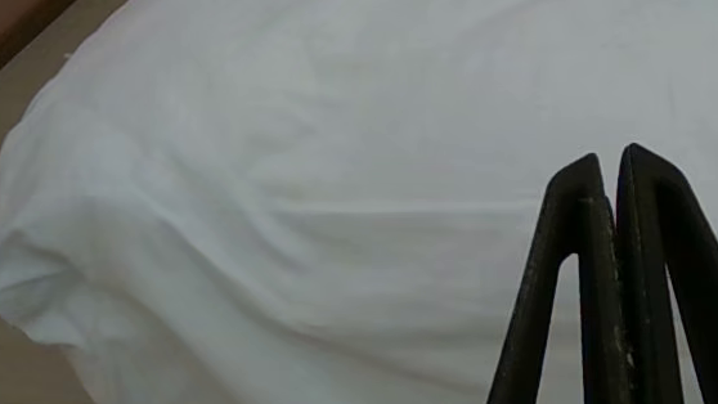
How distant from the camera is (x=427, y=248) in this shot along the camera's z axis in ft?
1.14

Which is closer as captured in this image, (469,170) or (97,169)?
(469,170)

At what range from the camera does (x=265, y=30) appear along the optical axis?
40.7cm

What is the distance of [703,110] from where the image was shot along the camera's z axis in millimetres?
338

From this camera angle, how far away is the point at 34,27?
5.427ft

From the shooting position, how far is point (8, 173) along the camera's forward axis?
1.352ft

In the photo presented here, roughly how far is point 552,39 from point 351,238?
0.426 feet

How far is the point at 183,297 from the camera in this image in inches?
14.72

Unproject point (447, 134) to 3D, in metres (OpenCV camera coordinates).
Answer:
(0.037, -0.028, 0.356)

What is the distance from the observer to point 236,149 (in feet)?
1.22

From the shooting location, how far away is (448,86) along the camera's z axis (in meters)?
0.37

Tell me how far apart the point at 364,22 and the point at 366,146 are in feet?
0.24

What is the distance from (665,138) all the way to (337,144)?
13.8 cm

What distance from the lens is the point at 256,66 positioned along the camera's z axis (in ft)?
1.28

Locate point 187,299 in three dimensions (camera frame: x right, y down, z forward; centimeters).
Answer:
(-6.9, 4.1, 37.4)

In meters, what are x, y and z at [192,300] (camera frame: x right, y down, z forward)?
(-0.067, 0.042, 0.374)

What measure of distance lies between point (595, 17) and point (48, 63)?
1.34 metres

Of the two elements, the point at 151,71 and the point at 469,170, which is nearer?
the point at 469,170

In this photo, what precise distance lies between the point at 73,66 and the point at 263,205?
12.7cm

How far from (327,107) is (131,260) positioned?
0.335 feet
